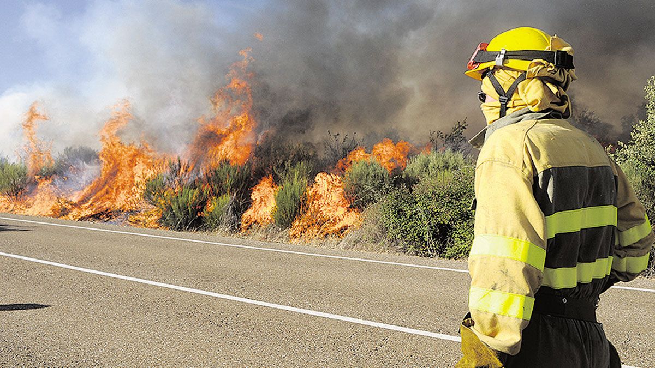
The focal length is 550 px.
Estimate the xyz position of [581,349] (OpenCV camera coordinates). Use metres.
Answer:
(0.83, 0.54, 1.79)

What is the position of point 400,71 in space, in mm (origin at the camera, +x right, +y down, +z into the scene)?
(2559, -3920, 19078)

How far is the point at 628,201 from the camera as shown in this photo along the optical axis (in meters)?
2.18

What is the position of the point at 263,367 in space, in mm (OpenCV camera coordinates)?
(-454, 1301, 3871)

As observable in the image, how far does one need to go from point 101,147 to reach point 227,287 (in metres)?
13.2

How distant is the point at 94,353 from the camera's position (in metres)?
4.13

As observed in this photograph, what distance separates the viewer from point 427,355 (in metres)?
4.12

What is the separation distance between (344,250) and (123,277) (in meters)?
4.17

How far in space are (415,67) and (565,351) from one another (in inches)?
706

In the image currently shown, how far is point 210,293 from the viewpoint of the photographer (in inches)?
240

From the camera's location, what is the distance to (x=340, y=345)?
435 cm

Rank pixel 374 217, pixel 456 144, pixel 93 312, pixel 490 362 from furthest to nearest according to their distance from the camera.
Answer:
pixel 456 144
pixel 374 217
pixel 93 312
pixel 490 362

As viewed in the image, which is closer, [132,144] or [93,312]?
[93,312]

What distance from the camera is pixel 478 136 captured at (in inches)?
82.8

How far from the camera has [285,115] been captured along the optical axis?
57.1 feet

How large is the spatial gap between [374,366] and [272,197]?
34.0ft

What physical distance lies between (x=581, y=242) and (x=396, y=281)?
5133 mm

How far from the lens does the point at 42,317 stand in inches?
203

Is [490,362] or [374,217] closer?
[490,362]

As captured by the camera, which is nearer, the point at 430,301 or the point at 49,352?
the point at 49,352

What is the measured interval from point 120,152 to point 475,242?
1647 centimetres

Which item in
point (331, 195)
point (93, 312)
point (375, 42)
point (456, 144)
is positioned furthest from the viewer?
point (375, 42)

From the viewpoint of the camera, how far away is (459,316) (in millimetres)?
5250
